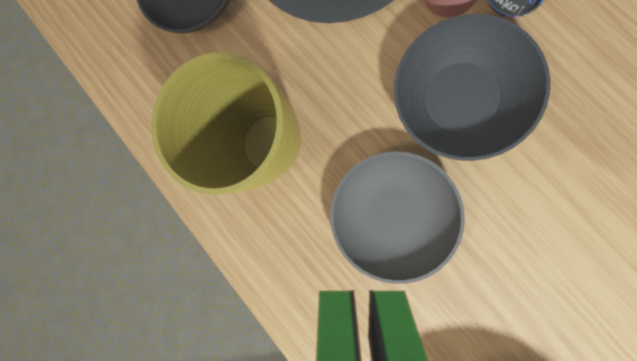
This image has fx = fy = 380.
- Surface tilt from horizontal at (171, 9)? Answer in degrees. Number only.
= 23
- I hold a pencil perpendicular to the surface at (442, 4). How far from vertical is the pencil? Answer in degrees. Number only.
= 90
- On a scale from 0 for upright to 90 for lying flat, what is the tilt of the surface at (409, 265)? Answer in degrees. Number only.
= 42
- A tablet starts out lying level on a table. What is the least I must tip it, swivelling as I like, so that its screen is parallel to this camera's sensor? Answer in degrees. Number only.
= 12
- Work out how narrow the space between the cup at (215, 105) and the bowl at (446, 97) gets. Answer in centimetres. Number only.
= 8.3
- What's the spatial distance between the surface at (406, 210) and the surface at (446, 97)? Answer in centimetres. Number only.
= 10.8
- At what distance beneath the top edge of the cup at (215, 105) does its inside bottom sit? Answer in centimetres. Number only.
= 11.7
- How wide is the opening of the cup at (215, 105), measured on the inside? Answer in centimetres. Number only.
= 9.1
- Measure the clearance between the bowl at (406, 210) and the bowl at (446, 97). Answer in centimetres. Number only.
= 0.8
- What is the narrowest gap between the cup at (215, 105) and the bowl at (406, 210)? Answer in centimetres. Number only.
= 4.4
